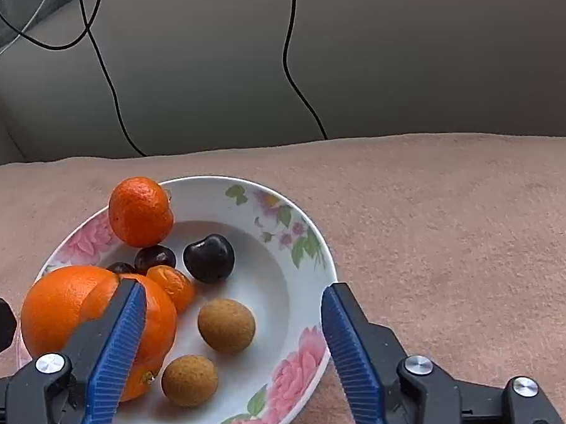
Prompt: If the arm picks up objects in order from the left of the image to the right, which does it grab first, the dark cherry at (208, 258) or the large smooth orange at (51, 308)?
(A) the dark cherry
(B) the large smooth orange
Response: B

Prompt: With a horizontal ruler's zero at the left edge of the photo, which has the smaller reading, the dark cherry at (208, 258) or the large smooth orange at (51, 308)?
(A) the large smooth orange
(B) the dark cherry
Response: A

